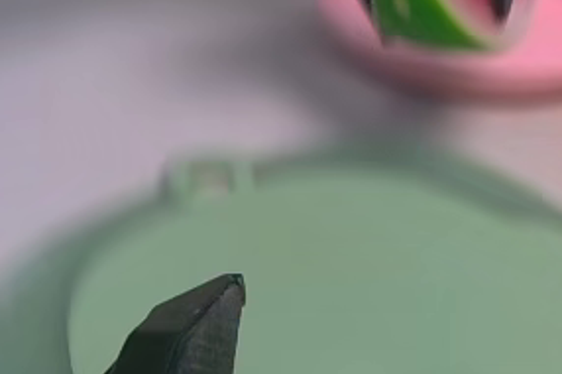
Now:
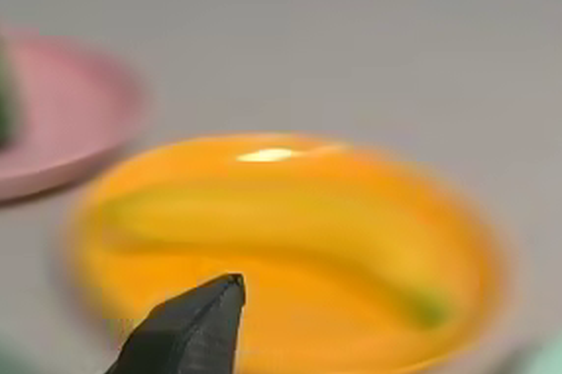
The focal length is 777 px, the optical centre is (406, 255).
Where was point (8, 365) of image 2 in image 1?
out of view
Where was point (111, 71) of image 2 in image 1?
out of view
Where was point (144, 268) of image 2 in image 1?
out of view
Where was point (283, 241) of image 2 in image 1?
out of view
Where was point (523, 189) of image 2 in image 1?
out of view
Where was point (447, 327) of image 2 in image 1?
out of view
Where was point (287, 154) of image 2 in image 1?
out of view
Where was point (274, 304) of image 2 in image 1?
out of view
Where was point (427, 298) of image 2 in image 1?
out of view
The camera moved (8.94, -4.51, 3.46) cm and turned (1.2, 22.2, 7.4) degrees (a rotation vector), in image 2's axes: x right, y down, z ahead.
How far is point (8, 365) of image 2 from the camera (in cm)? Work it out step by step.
Same point in image 1: out of view, so can't triangulate
Depth ≈ 27.8 cm
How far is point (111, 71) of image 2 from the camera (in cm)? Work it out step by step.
Same point in image 1: out of view, so can't triangulate
Depth ≈ 44.4 cm
